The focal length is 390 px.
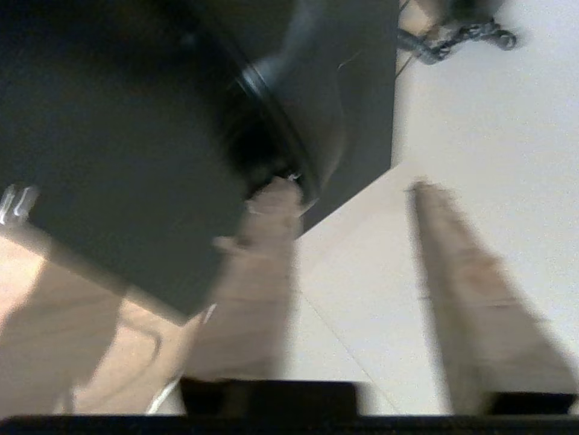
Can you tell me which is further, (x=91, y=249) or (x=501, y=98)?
(x=501, y=98)

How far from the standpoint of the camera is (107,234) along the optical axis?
0.154 metres

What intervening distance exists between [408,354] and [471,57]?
1.097ft

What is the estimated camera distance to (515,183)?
370 mm

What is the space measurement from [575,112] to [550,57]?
0.059 m

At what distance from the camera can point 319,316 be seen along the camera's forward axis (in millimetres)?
510

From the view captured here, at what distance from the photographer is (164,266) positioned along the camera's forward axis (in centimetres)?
18.6

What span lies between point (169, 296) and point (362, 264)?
0.309 metres

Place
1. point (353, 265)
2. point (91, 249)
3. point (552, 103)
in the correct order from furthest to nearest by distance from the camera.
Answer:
point (353, 265) > point (552, 103) > point (91, 249)

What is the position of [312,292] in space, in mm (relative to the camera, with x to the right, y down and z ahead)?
(31, 99, 519)

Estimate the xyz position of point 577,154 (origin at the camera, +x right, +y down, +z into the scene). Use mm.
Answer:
(265, -58, 337)

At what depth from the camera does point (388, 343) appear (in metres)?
0.453

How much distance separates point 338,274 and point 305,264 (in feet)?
0.174

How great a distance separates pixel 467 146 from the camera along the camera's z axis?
399mm

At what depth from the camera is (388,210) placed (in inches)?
17.90

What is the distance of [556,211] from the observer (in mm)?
348

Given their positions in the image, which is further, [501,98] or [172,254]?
[501,98]

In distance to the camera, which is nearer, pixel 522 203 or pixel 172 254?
pixel 172 254

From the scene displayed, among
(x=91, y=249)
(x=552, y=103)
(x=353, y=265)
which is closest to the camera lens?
(x=91, y=249)

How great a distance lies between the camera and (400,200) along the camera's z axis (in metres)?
0.447

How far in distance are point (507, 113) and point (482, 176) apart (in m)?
0.066

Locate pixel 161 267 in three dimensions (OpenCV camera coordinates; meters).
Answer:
(-0.058, 0.023, 0.186)

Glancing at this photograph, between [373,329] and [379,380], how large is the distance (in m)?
0.060
